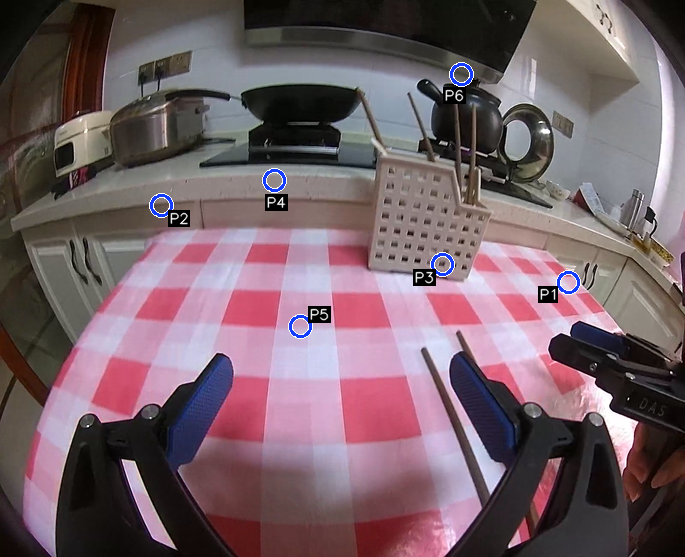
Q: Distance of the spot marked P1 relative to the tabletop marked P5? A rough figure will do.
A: 20 inches
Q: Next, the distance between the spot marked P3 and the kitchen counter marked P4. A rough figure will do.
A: 10 inches
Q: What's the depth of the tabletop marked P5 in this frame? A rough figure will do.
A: 10 inches
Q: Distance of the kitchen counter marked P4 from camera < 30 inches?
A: yep
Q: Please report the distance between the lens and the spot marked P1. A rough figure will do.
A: 15 inches
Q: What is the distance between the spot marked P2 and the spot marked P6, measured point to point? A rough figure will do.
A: 42 inches
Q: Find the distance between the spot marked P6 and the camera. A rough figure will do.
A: 28 inches
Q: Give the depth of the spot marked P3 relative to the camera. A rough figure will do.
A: 13 inches
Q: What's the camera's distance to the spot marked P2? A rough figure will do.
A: 15 inches
